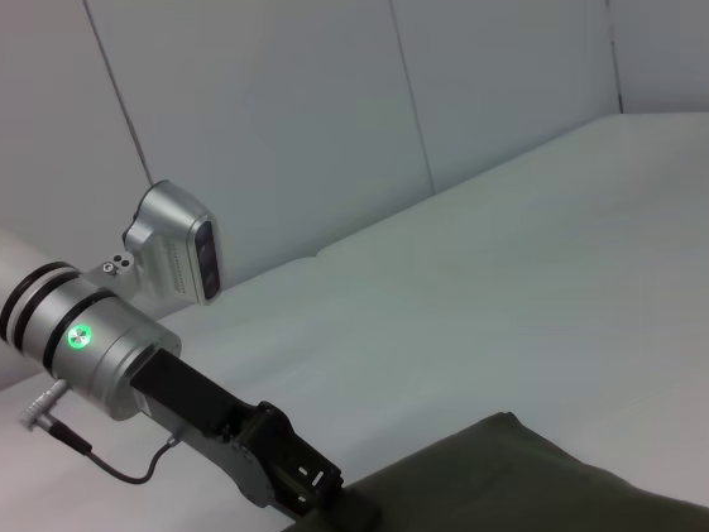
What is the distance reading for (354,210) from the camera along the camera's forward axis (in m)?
1.063

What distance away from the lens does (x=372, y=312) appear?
2.518 ft

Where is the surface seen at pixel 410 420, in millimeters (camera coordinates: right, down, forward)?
(40, 112, 555)

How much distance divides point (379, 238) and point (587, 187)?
266 millimetres

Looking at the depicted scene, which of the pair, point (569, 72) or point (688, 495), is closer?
point (688, 495)

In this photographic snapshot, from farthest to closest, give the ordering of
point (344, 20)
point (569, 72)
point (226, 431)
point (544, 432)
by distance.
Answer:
point (569, 72)
point (344, 20)
point (544, 432)
point (226, 431)

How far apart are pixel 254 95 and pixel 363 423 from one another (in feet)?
1.734

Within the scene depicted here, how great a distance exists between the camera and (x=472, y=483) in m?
0.463

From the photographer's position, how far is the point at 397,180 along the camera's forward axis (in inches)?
42.91

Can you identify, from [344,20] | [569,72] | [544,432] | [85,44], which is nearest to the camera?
[544,432]

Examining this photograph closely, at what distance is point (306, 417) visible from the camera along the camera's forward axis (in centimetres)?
60.1

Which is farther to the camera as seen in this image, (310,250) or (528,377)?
(310,250)

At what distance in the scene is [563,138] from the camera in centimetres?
121.0

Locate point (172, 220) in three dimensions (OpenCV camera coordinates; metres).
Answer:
(-0.121, -0.030, 0.511)

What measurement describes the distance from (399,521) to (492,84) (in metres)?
0.826

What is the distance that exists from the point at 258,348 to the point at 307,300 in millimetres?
108

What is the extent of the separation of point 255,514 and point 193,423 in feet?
0.404

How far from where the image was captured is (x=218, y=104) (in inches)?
36.87

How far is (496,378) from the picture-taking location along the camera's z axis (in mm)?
579

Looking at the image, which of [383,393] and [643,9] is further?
[643,9]

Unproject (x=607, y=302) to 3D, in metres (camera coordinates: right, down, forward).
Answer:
(0.213, 0.031, 0.646)

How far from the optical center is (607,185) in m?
0.937

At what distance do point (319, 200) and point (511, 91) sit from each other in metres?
0.356
